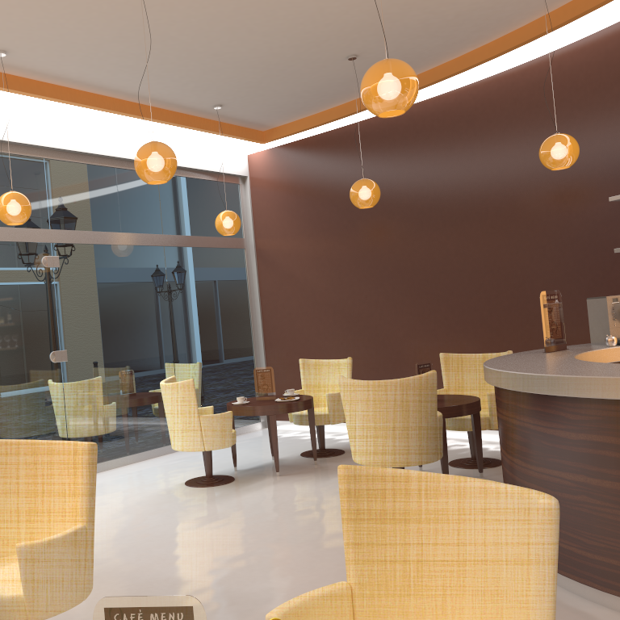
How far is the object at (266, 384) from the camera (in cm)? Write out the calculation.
Edges: (262, 367), (265, 397)
Real span ≈ 30.3 cm
Span in the image = √((265 − 262)² + (397 − 367)²) = 30 px
Focal length ≈ 720 px
Distance from the camera = focal length × real span / span in the image = 720 × 30.3 / 30 = 727.2 cm
